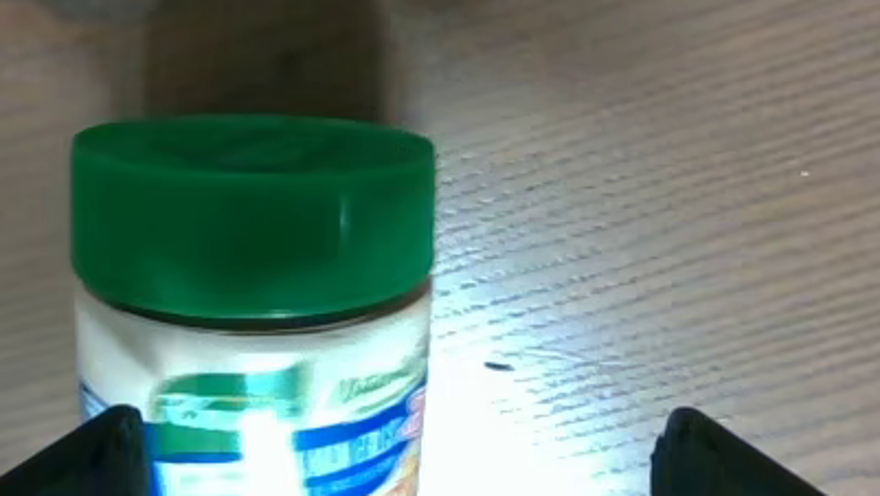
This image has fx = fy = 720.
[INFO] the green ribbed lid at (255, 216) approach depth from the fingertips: 0.026 meters
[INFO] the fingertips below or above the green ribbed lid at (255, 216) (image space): Below
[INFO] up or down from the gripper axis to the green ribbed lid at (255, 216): Up
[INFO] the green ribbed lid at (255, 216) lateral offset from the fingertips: Left by 0.021 meters
